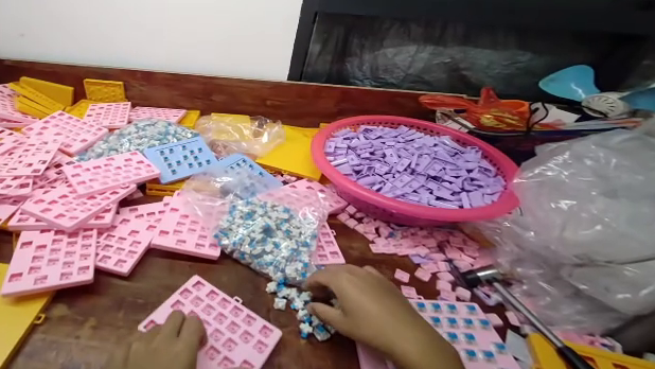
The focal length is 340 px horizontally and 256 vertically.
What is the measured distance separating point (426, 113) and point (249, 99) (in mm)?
456

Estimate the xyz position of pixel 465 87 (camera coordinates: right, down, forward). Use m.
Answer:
(0.377, -0.357, 0.998)

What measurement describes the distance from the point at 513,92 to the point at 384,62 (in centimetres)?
33.7

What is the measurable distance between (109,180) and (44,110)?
0.344 m

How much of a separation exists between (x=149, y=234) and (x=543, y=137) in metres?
0.794

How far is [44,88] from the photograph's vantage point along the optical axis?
69.0cm

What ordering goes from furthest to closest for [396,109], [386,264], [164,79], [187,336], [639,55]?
1. [639,55]
2. [396,109]
3. [164,79]
4. [386,264]
5. [187,336]

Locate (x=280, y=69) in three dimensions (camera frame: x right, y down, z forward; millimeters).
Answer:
(-127, -449, 947)

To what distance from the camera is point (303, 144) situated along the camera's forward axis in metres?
0.751

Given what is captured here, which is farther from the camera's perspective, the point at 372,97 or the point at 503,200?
the point at 372,97

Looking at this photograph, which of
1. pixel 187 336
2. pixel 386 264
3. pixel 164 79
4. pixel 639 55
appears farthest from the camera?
pixel 639 55

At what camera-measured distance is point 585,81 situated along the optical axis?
887mm

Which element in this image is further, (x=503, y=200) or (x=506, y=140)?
(x=506, y=140)

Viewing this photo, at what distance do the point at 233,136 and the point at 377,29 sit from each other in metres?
0.562

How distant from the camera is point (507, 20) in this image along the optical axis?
85.1cm

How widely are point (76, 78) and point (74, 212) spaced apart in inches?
21.33

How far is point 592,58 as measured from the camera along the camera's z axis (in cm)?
99.2

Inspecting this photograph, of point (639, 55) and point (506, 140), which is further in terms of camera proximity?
point (639, 55)

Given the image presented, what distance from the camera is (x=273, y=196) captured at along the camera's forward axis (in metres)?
0.632

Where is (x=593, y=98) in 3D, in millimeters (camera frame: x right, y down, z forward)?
(575, -264, 880)

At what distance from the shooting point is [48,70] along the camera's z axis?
666 millimetres

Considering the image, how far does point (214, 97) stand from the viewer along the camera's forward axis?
2.607 ft

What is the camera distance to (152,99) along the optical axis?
778 millimetres
